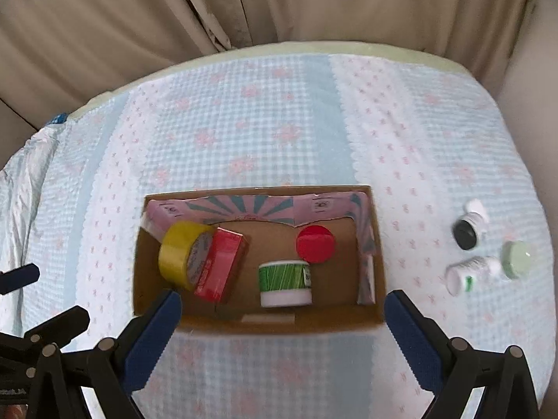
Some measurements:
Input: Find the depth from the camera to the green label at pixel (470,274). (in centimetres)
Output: 25.8 cm
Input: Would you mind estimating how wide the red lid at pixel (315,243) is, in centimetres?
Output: 5.3 cm
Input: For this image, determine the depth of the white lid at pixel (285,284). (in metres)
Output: 0.277 m
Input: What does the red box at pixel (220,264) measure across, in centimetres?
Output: 4.2 cm
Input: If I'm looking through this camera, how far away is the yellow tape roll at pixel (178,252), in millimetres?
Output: 286 mm
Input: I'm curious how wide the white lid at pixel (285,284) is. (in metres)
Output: 0.064 m
